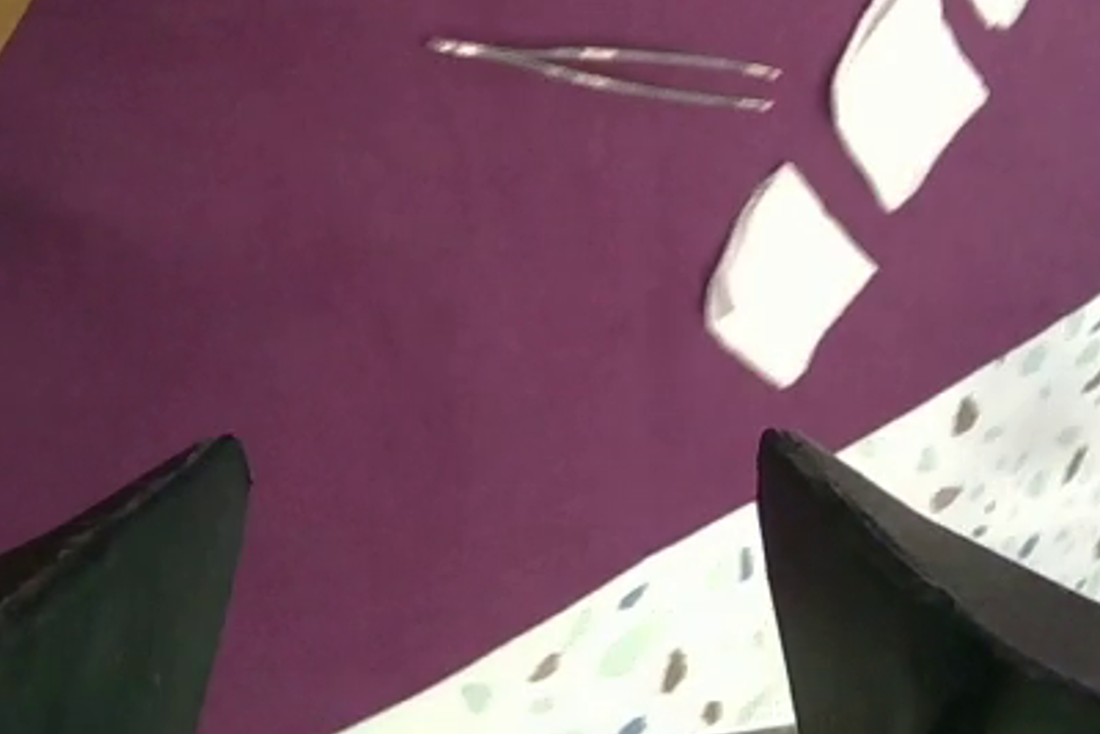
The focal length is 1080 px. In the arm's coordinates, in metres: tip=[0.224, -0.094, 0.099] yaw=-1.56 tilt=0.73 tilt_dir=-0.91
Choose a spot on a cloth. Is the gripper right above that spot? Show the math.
Cloth: pixel (218, 207)
Where the gripper would land: (261, 247)
Gap right in the picture ~ -0.008 m
Gap up in the picture ~ 0.010 m
Picture right, in the arm's axes = (cos(yaw), sin(yaw)) = (cos(-1.56), sin(-1.56)) = (0.011, -1.000)
Picture up, in the arm's axes = (-sin(yaw), cos(yaw)) = (1.000, 0.011)
Move = gap right * picture right + gap up * picture up = -0.008 * (0.011, -1.000) + 0.010 * (1.000, 0.011) = (0.010, 0.008) m
Target = tip + move = (0.224, -0.094) + (0.010, 0.008) = (0.234, -0.086) m
Length of the move = sqrt(0.010**2 + 0.008**2) = 0.013 m
Lined up (within 0.02 m)? 0.013 < 0.02, so yes
